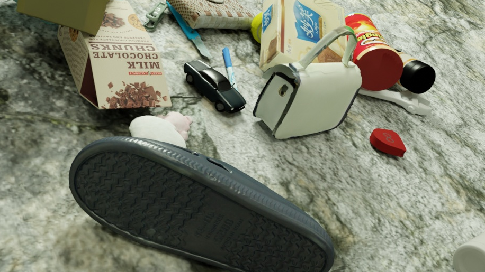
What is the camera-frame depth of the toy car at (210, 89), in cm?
72.3
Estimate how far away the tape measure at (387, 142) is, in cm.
77.6
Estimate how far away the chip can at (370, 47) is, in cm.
94.9
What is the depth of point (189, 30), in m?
0.870
